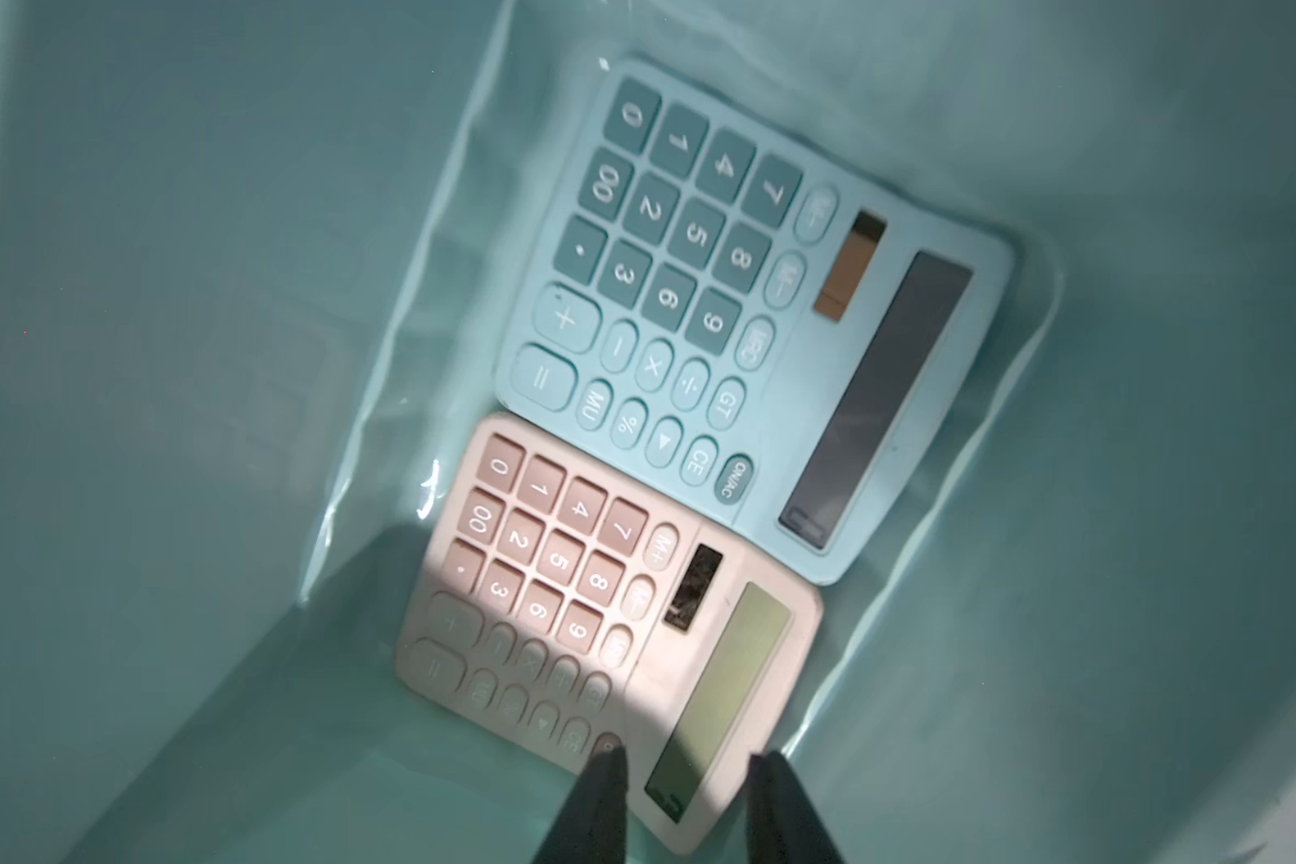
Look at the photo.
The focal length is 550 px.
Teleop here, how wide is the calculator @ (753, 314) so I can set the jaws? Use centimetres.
14.7
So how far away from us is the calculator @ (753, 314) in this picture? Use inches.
7.3
